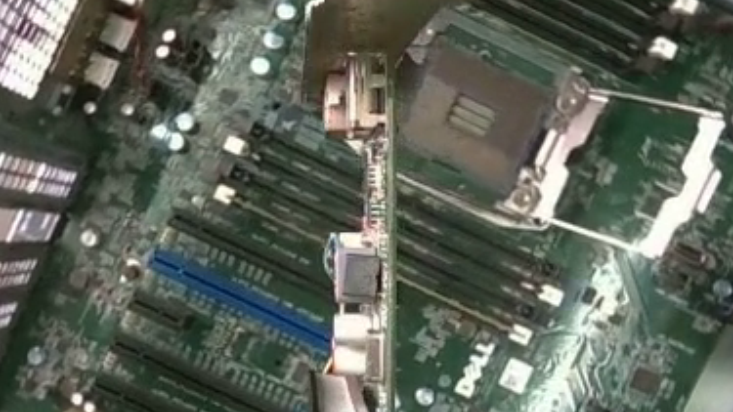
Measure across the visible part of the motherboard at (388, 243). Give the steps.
Real span ~ 29.7 cm
Edges: (87, 117), (698, 374)
Apparent span = sqrt((698 - 87)**2 + (374 - 117)**2) = 663 px
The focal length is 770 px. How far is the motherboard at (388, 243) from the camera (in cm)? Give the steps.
Depth = focal length * real span / apparent span = 770 * 29.7 / 663 = 34.5 cm
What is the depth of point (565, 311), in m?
0.342
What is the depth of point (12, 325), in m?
0.340
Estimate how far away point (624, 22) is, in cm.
33.5
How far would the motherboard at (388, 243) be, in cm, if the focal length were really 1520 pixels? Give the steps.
Depth = focal length * real span / apparent span = 1520 * 29.7 / 663 = 68.1 cm
